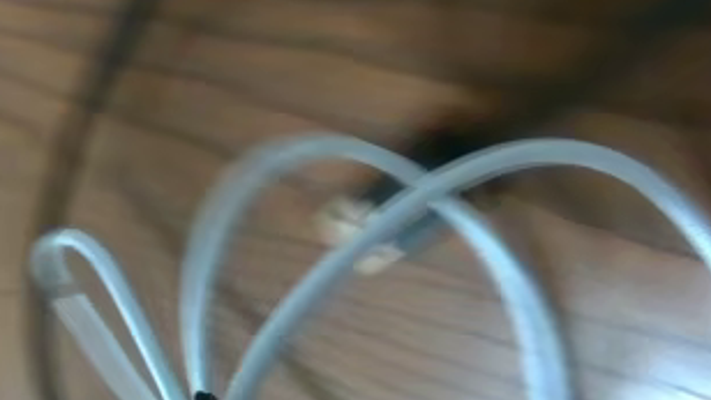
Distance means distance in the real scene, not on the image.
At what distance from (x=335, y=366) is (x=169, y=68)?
0.251 feet

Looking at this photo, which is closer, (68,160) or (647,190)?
(647,190)

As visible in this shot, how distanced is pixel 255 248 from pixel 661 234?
0.272 feet

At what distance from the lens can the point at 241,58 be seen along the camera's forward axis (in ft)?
0.509

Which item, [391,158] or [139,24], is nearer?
[391,158]

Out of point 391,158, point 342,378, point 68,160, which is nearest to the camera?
point 391,158

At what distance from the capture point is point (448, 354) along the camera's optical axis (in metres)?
0.142

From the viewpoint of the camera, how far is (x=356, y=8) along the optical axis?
0.443 feet

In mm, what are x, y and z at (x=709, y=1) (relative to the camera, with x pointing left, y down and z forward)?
(-43, -24, 104)

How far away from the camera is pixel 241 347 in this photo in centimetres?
17.9

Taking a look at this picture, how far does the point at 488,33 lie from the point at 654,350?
53 millimetres

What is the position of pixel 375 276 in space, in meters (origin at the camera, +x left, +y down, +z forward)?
(-0.003, 0.015, 0.148)

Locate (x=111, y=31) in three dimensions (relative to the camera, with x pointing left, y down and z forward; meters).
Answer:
(0.060, -0.042, 0.179)

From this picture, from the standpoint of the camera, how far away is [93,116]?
193 millimetres

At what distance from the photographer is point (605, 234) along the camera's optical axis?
0.392 feet

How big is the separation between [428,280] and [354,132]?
0.030m

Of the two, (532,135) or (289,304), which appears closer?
(532,135)

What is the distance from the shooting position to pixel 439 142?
0.432ft

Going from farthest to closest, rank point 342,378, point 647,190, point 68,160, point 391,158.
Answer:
point 68,160, point 342,378, point 391,158, point 647,190

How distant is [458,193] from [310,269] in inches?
1.56

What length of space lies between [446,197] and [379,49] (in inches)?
1.10

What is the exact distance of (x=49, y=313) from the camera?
0.780 feet

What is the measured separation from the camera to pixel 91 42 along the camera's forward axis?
0.186 metres
